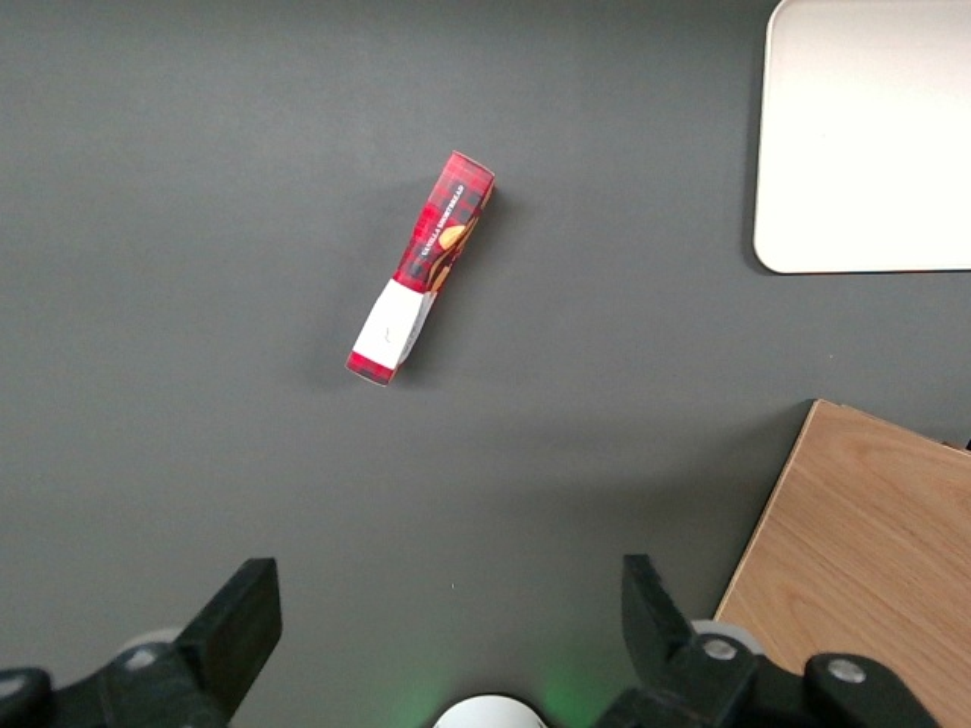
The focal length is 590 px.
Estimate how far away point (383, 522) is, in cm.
65.8
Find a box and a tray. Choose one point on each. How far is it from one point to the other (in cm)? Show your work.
Box: at (422, 267), depth ≈ 51.0 cm
Tray: at (873, 137), depth ≈ 59.2 cm
Difference in the image plane ≈ 47.0 cm
Depth difference = 59.2 − 51.0 = 8.2 cm
Straight-line distance = √(difference in the image plane² + depth difference²) = √(47.0² + 8.2²) = 47.7 cm
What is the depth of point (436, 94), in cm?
57.7
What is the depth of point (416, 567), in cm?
66.9
